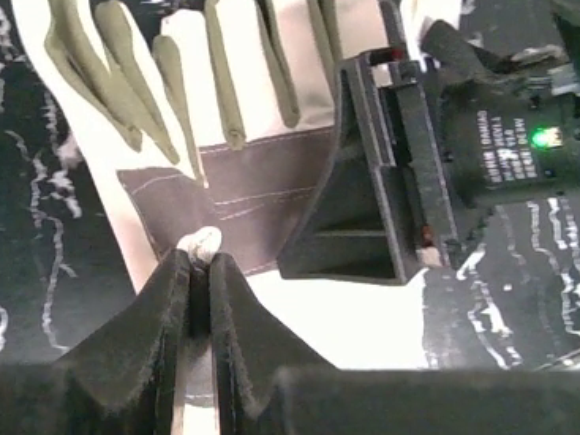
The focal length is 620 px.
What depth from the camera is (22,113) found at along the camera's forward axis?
31.4cm

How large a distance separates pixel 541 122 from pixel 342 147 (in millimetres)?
81

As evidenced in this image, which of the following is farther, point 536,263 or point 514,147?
point 536,263

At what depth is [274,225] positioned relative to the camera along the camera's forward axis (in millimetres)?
349

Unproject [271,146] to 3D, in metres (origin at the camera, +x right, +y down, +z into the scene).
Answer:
(-0.011, -0.040, 0.350)

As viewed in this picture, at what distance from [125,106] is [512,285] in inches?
10.41

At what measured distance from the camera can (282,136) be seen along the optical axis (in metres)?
0.352

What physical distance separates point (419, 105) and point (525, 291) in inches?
7.90

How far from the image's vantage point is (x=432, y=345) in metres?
0.386

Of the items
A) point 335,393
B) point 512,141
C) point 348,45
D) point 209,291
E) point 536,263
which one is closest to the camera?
point 335,393

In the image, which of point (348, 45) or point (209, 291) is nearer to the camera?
point (209, 291)

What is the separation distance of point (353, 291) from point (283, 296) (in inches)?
1.65

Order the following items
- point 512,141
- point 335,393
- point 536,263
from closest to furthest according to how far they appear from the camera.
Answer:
1. point 335,393
2. point 512,141
3. point 536,263

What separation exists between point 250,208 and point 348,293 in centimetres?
7.2

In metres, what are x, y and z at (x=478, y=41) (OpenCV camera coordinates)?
(0.117, -0.111, 0.405)

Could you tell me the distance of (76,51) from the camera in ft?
0.882

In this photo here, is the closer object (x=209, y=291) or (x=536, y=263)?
(x=209, y=291)

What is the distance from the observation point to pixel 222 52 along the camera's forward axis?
0.342 meters

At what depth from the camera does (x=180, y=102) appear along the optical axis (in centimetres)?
33.2

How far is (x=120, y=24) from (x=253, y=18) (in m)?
0.092

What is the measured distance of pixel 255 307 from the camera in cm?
10.6

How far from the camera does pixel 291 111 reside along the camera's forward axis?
355 millimetres

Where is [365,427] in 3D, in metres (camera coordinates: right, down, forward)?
(0.004, 0.011, 0.033)
